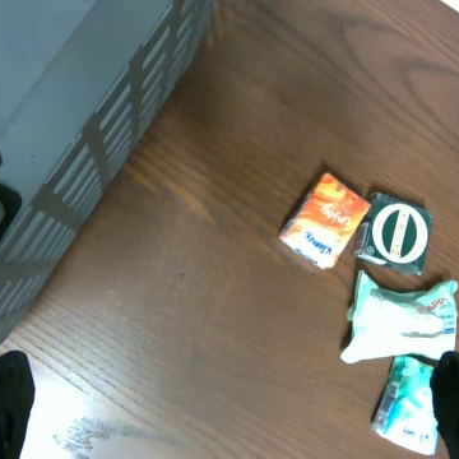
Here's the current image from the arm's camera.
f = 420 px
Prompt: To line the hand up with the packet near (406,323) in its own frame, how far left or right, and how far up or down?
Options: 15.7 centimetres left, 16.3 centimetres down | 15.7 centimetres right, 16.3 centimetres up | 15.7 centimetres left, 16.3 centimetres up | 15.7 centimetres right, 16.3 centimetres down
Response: 15.7 centimetres right, 16.3 centimetres down

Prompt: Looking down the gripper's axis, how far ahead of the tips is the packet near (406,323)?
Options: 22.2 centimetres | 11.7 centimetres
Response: 22.2 centimetres

